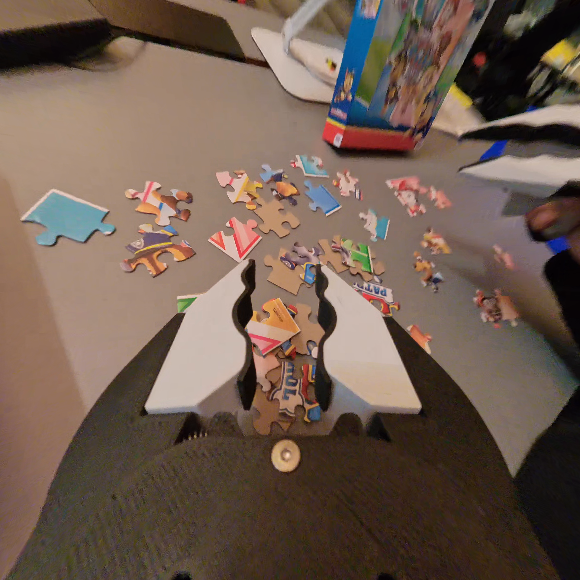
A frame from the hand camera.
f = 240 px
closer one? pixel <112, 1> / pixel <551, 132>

Pixel <551, 132>

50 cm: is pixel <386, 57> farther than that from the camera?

No

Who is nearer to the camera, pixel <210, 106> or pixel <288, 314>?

Pixel <288, 314>

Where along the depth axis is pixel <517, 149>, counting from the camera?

21.5 cm

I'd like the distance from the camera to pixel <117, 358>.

15.4 cm

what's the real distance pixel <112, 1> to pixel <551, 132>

49.1 cm

